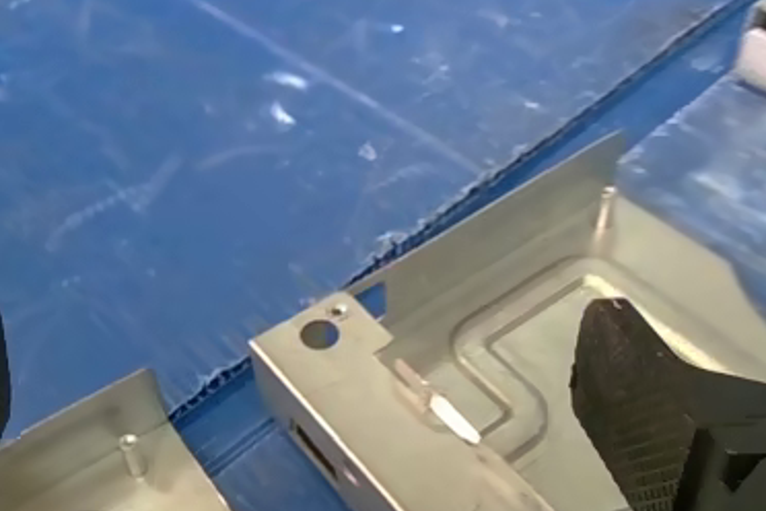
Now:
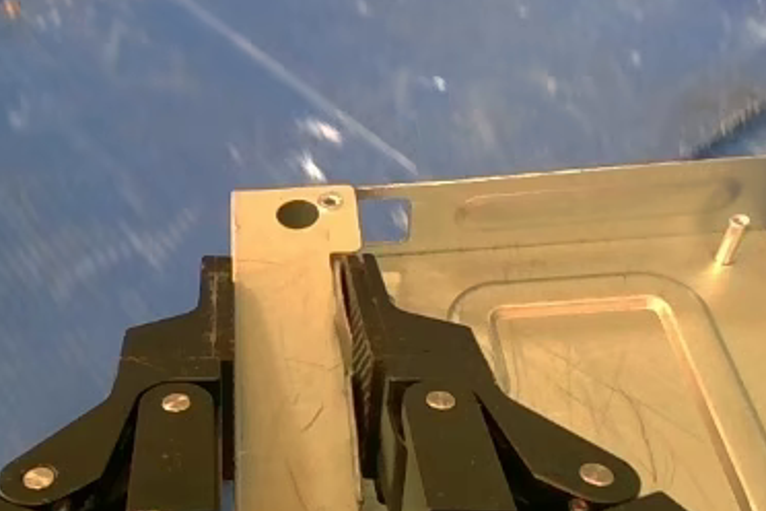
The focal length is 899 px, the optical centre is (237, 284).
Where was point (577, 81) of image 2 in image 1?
[527, 16]
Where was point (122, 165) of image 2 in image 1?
[102, 128]
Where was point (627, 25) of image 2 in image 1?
out of view
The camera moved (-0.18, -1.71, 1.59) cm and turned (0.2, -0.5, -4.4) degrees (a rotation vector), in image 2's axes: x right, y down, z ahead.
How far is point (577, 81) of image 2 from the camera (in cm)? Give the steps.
In image 1: (527, 16)
Lens distortion: small
Corrected for the turn = (527, 16) rotated by (-0.2, 0.5, 4.4) degrees = (555, 42)
Parallax in y = 42 - 81 = -39 px
Pixels from centre = 42 - 284 = -242 px
Depth = (focal length × move down - pixels from centre × move ahead) / parallax = (899 × (-1.71) - (-242) × 1.59) / (-39) = (-1537.29 - (-384.78)) / (-39) = -1152.51 / (-39) = 29.6 cm
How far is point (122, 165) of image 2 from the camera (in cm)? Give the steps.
In image 1: (102, 128)
Lens distortion: small
Corrected for the turn = (102, 128) rotated by (-0.2, 0.5, 4.4) degrees = (122, 122)
Parallax in y = 122 - 165 = -43 px
Pixels from centre = 122 - 284 = -162 px
Depth = (focal length × move down - pixels from centre × move ahead) / parallax = (899 × (-1.71) - (-162) × 1.59) / (-43) = (-1537.29 - (-257.58)) / (-43) = -1279.71 / (-43) = 29.8 cm
